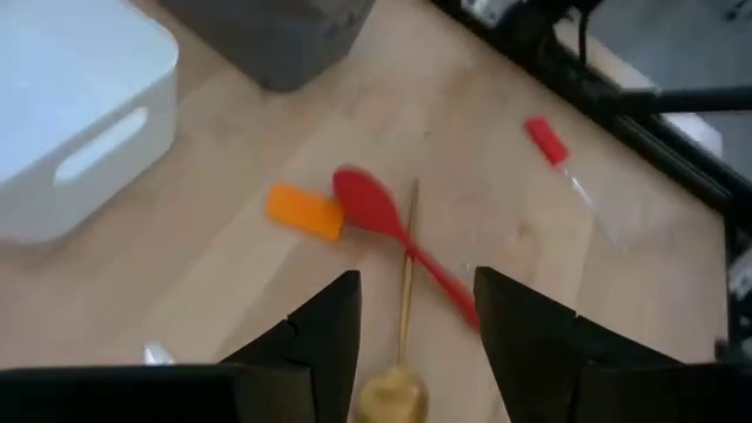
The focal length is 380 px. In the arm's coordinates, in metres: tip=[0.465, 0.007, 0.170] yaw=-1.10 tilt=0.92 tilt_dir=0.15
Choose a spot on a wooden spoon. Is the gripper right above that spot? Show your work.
Wooden spoon: at (398, 354)
Going straight down, the gripper lands at: (297, 362)
Gap right in the picture ≈ 0.070 m
Gap up in the picture ≈ 0.009 m
Picture right, in the arm's axes = (cos(yaw), sin(yaw)) = (cos(-1.10), sin(-1.10)) = (0.454, -0.891)
Picture up, in the arm's axes = (-sin(yaw), cos(yaw)) = (0.891, 0.454)
Move = gap right · picture right + gap up · picture up = 0.070 · (0.454, -0.891) + 0.009 · (0.891, 0.454) = (0.040, -0.058) m
Goal = tip + move = (0.465, 0.007) + (0.040, -0.058) = (0.505, -0.051) m
Length of the move = √(0.040² + (-0.058)²) = 0.070 m
Lined up (within 0.02 m)? 0.070 ≥ 0.02, so no
